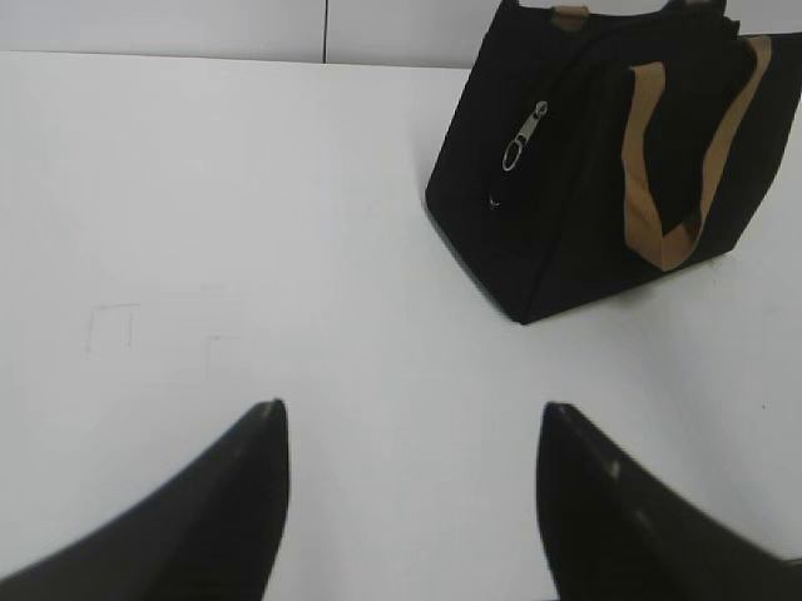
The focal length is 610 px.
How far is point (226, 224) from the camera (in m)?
0.508
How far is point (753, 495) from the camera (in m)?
0.389
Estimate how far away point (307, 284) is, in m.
0.473
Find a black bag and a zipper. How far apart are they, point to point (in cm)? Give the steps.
Black bag: pixel (550, 213), depth ≈ 38.5 cm
Zipper: pixel (524, 134), depth ≈ 37.8 cm
Offset in the image plane ≈ 5.1 cm
Depth offset = 38.5 - 37.8 = 0.7 cm
Distance = √(offset in the image plane² + depth offset²) = √(5.1² + 0.7²) = 5.1 cm
